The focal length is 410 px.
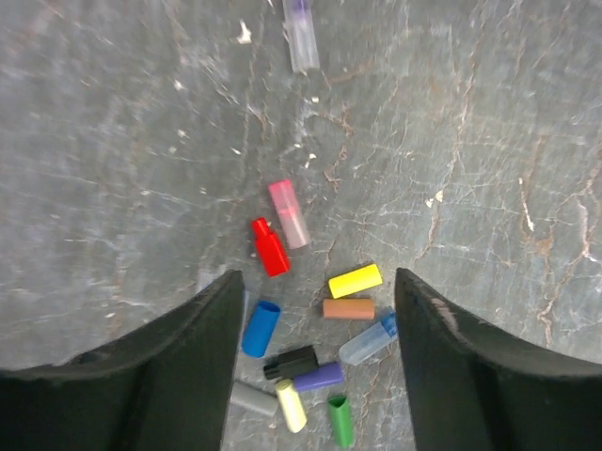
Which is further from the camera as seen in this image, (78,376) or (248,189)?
(248,189)

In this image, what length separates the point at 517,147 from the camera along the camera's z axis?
0.757 ft

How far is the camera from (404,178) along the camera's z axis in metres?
0.235

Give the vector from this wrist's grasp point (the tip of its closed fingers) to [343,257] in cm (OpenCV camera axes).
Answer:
(2.0, 0.1, 9.6)

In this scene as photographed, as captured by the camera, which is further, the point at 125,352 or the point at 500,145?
the point at 500,145

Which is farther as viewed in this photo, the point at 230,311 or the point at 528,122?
the point at 528,122

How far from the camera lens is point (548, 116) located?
8.95 inches

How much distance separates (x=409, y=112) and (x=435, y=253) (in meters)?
0.085

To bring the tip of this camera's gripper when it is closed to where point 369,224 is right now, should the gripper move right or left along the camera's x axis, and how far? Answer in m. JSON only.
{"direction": "right", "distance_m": 0.034}

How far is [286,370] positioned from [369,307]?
0.064 m

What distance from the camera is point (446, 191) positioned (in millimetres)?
236

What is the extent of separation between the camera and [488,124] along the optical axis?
229 millimetres

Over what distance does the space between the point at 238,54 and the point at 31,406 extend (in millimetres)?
212

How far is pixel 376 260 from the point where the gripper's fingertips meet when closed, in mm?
103

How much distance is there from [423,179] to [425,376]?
153mm

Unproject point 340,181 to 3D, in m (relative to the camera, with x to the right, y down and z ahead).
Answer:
(0.024, -0.025, 0.237)

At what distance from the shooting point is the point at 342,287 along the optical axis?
0.239m

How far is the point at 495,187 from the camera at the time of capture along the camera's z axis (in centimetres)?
23.5

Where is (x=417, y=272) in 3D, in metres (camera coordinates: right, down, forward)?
(0.071, 0.028, 0.245)

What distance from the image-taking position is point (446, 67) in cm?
22.4

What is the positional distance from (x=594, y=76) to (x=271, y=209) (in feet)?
0.661

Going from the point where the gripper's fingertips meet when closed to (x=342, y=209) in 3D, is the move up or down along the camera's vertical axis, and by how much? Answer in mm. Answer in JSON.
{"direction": "up", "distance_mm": 29}

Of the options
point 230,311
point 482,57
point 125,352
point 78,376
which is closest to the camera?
point 78,376

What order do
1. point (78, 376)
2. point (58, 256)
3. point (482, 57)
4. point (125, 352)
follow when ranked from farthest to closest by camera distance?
point (58, 256), point (482, 57), point (125, 352), point (78, 376)

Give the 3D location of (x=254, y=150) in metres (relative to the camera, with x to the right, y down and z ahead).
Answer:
(-0.026, -0.043, 0.235)

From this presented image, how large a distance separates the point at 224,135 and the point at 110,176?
0.230ft

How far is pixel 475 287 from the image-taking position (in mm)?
246
